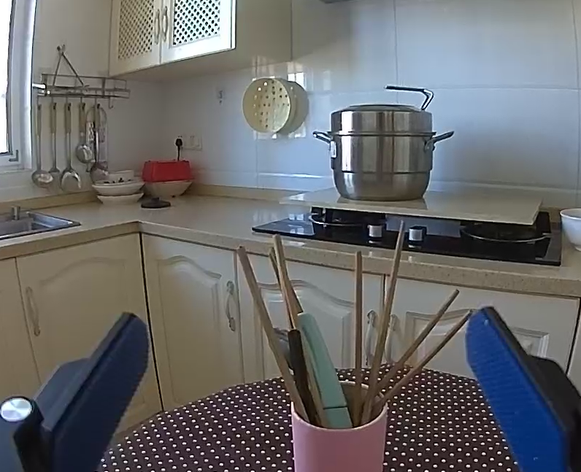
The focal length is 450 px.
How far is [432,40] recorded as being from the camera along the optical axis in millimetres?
1318

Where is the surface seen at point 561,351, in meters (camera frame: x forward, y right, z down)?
(0.741, 0.523, 0.238)

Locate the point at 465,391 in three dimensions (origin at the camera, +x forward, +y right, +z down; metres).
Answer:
(0.554, 0.234, 0.216)

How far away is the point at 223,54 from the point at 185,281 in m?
0.80

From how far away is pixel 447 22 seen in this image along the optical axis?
127.4cm

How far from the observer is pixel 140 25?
1646mm

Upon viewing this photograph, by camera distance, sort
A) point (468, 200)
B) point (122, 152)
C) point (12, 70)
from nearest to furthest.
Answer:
1. point (468, 200)
2. point (12, 70)
3. point (122, 152)

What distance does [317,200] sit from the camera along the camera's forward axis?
1186 mm

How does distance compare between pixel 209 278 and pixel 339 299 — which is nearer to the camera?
pixel 339 299

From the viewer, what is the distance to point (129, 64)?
1722 mm

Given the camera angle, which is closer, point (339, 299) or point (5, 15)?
point (339, 299)

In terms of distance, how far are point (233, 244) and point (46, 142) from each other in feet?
3.41

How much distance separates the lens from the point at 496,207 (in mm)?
1014

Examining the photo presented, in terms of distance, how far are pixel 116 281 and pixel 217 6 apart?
0.98 m

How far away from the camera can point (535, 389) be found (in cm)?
8.3

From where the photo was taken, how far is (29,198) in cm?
157.2

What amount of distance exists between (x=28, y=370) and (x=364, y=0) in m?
1.62

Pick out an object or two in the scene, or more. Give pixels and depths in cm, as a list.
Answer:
- mint-green utensil (324, 365): 39.5 cm
- pink cup (340, 459): 34.0 cm
